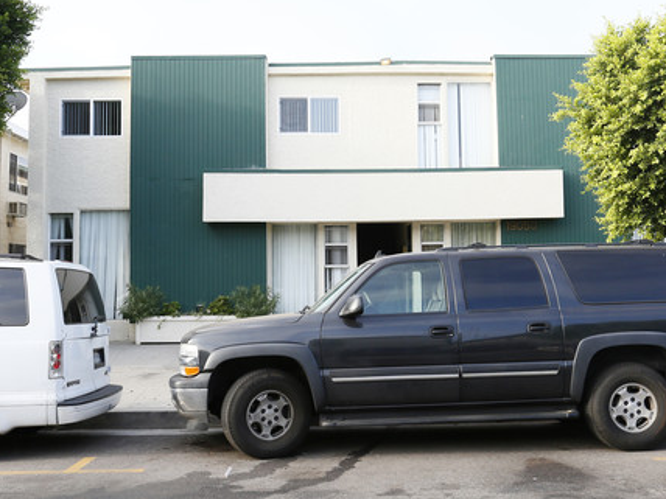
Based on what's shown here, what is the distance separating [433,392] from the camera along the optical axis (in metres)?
6.97

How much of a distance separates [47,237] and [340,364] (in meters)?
12.9

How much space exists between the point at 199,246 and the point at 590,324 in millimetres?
11626

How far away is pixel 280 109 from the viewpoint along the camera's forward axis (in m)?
17.6

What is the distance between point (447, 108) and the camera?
1757 centimetres

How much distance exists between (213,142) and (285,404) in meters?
11.2

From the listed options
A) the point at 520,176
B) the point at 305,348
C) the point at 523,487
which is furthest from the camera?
the point at 520,176

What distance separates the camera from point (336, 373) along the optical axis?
274 inches

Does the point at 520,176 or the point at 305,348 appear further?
the point at 520,176

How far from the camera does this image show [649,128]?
10.3m

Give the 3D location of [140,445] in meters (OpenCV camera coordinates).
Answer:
(-2.01, 2.05, 8.05)

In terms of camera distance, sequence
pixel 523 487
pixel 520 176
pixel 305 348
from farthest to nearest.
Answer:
pixel 520 176 → pixel 305 348 → pixel 523 487

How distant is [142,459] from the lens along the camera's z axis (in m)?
7.36

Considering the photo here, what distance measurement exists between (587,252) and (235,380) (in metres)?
3.66

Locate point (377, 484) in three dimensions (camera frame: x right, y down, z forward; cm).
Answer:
(36, 190, 615)

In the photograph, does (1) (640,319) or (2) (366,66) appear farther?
(2) (366,66)

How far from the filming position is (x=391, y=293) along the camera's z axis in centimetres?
721

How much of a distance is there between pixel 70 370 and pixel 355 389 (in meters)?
2.76

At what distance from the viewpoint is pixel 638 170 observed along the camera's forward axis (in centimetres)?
1062

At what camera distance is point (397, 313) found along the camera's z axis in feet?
23.4

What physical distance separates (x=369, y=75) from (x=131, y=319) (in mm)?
7714

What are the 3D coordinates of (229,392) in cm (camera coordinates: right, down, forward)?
(-95, 132, 704)

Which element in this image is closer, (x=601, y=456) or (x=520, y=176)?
(x=601, y=456)
